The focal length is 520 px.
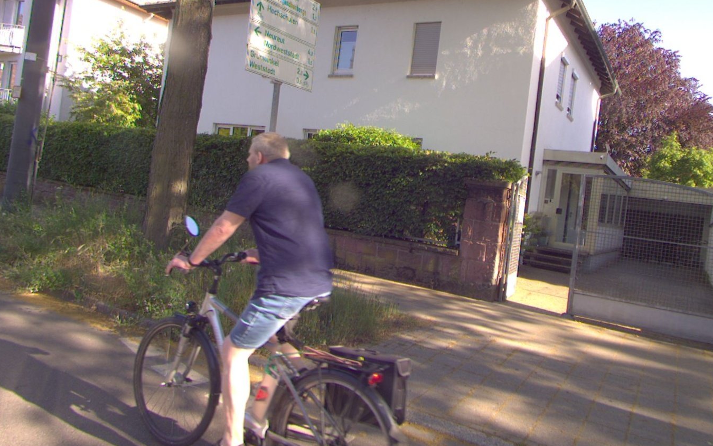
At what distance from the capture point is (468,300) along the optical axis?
7734 millimetres

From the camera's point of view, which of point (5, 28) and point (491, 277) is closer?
point (491, 277)

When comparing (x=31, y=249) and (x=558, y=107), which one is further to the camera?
(x=558, y=107)

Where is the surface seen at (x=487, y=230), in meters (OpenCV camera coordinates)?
(2.00, 0.11, 7.80)

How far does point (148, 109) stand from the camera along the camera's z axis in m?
20.5

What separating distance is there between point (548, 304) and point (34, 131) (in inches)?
353

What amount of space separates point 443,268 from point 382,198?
1.54m

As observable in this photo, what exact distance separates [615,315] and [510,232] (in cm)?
183

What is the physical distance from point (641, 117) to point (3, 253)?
43.5m

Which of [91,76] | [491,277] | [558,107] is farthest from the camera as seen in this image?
[91,76]

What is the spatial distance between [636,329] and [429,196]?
3.51m

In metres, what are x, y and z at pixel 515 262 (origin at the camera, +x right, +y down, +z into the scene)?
(2.66, 0.63, 8.48)

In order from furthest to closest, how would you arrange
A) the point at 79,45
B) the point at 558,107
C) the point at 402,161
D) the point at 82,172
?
1. the point at 79,45
2. the point at 558,107
3. the point at 82,172
4. the point at 402,161

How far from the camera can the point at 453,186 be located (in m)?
8.11

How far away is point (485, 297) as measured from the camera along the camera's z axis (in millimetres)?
7789

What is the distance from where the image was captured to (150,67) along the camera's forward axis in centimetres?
2240

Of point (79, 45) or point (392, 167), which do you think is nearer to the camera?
point (392, 167)

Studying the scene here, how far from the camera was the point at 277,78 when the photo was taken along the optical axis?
18.5ft

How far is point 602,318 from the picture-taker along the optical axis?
703 centimetres

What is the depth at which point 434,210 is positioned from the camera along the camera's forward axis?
8219 mm

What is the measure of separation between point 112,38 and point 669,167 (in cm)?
2966

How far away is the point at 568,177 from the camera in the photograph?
51.6 feet

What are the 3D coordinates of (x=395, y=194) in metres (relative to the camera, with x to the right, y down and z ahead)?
(0.66, -0.46, 8.60)
